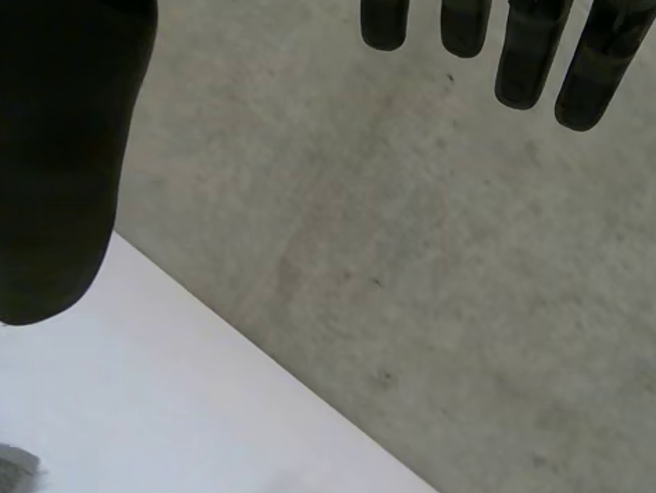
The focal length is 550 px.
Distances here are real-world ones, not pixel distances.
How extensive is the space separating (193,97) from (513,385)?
0.567 meters

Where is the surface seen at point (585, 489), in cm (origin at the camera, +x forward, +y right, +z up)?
(59.8, 29.1, -27.4)

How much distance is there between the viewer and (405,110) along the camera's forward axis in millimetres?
664

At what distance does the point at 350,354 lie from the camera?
0.696 meters

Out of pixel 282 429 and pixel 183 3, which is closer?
pixel 282 429

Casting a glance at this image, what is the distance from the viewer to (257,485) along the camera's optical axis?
0.518 m

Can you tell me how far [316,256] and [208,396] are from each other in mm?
220

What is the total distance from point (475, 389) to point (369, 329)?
0.478 ft

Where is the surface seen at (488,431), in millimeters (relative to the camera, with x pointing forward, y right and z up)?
(635, 190, -218)

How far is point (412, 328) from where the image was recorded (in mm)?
667

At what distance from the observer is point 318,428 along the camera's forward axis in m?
0.646

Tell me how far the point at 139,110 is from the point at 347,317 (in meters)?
0.430

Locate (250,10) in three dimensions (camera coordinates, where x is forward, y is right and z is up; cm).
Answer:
(73.8, -10.4, 31.7)

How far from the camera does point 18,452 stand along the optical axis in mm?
428

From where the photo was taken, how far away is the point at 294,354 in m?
0.724

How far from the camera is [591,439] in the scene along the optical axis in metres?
0.594

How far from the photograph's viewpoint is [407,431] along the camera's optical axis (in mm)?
671

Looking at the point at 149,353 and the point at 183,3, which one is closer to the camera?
the point at 149,353

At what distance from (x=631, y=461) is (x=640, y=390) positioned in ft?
0.261

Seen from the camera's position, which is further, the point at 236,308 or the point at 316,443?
the point at 236,308

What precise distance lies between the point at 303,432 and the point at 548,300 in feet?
1.038
